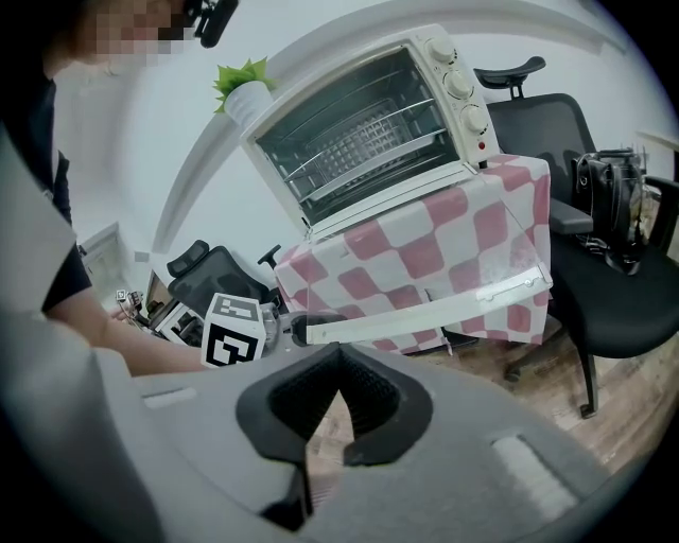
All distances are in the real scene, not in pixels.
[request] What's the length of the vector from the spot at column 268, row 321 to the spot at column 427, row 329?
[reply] 18.9 cm
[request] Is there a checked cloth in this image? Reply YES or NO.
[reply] YES
